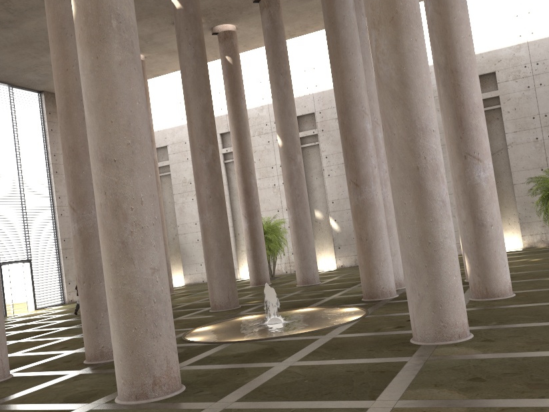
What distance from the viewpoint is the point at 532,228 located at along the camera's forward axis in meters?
23.8

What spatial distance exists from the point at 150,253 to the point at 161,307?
0.68m

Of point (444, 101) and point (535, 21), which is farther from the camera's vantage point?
point (535, 21)

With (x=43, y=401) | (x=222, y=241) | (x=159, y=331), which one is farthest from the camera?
(x=222, y=241)

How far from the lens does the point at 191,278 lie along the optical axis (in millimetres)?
30399

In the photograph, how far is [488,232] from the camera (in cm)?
1163

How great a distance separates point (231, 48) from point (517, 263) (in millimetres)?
13418

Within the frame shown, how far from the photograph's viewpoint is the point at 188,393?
7.32 m

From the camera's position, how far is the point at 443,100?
12.1 metres

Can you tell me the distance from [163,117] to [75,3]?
78.2ft

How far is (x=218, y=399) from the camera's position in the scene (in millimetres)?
6810

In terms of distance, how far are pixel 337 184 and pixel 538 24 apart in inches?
414

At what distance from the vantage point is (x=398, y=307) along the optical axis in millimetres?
12340

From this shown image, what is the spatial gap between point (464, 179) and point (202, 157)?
291 inches

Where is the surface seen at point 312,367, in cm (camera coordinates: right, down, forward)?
(51, 213, 780)

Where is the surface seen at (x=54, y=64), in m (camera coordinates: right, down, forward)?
(-4.04, -2.60, 10.83)

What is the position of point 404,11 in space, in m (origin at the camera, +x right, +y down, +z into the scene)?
(1.86, -2.77, 8.44)

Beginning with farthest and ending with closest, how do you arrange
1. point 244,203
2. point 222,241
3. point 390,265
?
point 244,203
point 222,241
point 390,265

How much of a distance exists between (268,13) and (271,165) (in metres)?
8.95

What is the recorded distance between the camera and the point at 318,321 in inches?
468

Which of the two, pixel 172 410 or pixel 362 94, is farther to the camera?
pixel 362 94

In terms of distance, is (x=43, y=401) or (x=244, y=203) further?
(x=244, y=203)

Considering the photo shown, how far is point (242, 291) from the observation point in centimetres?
2198
